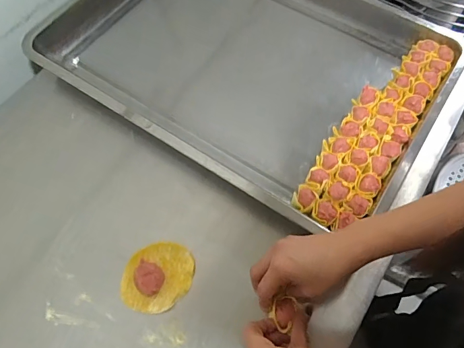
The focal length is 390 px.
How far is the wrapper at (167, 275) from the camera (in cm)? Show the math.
Opposite edges: (121, 278), (193, 278)
True size ≈ 8.8 cm
Apparent size = 193 − 121 = 72 px
Depth = focal length × true size / apparent size = 390 × 8.8 / 72 = 47.7 cm
